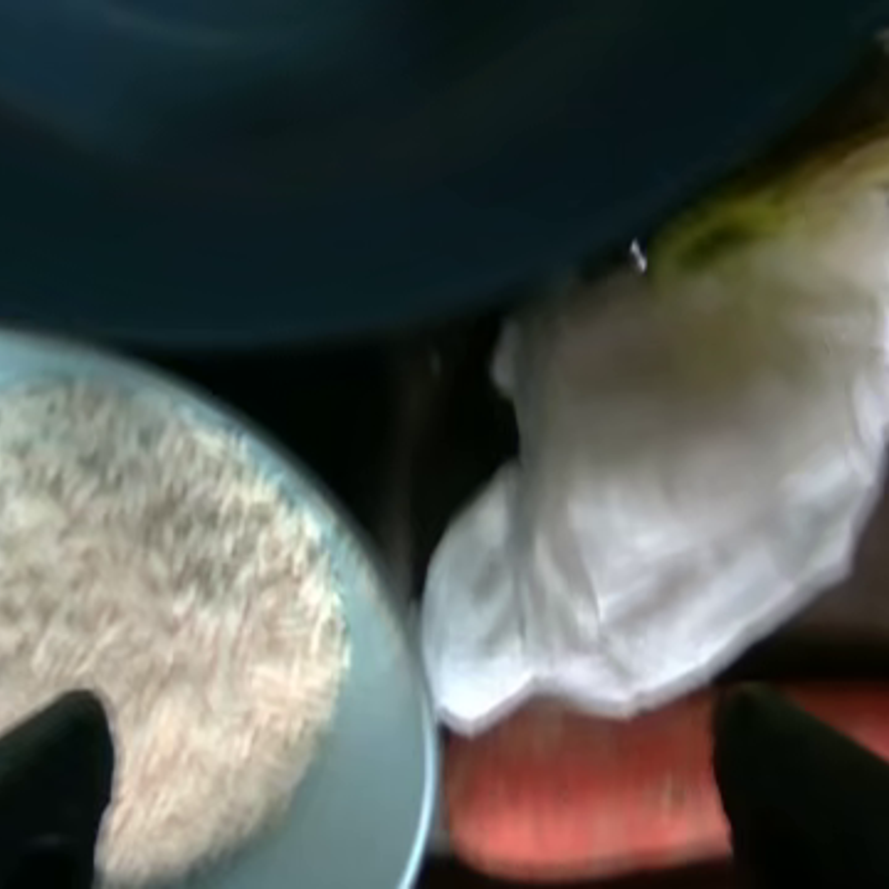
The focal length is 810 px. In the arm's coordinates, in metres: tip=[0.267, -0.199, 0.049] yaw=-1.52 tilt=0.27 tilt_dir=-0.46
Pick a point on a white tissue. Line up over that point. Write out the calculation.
White tissue: at (719, 396)
Where the gripper would land: (377, 598)
Error right in the picture ≈ 0.052 m
Error up in the picture ≈ 0.034 m
Picture right, in the arm's axes = (cos(yaw), sin(yaw)) = (cos(-1.52), sin(-1.52)) = (0.051, -0.999)
Picture up, in the arm's axes = (-sin(yaw), cos(yaw)) = (0.999, 0.051)
Move = error right * picture right + error up * picture up = 0.052 * (0.051, -0.999) + 0.034 * (0.999, 0.051) = (0.037, -0.050) m
Goal = tip + move = (0.267, -0.199) + (0.037, -0.050) = (0.304, -0.249) m
Length of the move = sqrt(0.037^2 + (-0.050)^2) = 0.062 m
Lined up before the move (within 0.02 m)? 0.062 >= 0.02, so no
